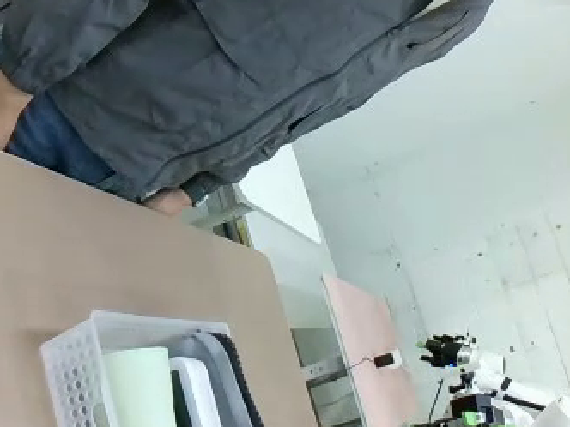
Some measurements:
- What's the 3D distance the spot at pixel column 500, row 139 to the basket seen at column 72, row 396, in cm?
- Approximately 407.4 centimetres
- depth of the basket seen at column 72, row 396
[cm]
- Approximately 54.3 centimetres
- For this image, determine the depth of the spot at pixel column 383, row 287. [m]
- Approximately 4.287 metres
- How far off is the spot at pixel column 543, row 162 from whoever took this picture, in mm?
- Approximately 4008 millimetres
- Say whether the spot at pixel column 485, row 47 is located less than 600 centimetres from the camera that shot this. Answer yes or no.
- Yes
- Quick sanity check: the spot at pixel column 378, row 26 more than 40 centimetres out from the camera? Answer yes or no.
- Yes
